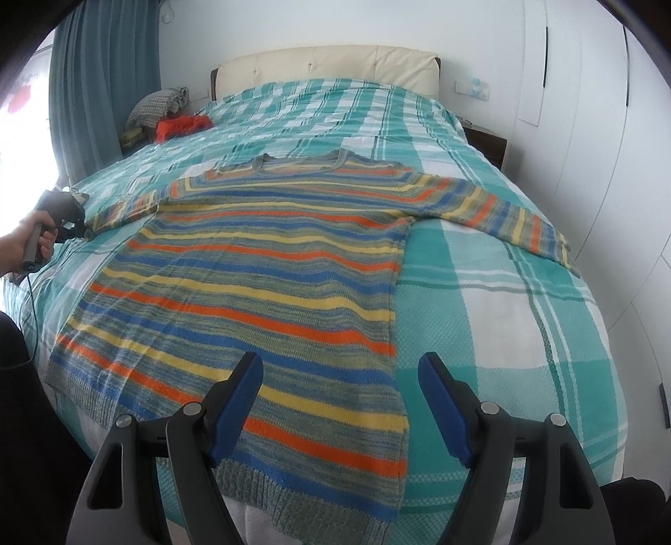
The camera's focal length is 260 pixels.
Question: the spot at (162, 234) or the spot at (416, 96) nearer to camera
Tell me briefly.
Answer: Should be the spot at (162, 234).

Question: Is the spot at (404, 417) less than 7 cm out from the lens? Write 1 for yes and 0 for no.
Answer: 0

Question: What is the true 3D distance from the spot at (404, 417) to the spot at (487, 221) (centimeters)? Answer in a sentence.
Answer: My estimate is 26.6 cm.

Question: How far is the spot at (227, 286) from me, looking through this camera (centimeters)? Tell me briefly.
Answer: Estimated at 20.8 cm.

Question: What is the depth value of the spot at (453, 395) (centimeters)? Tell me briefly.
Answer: Maybe 7.8 cm.

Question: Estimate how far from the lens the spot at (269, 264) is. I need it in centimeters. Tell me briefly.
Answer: Somewhere near 22.7 cm.

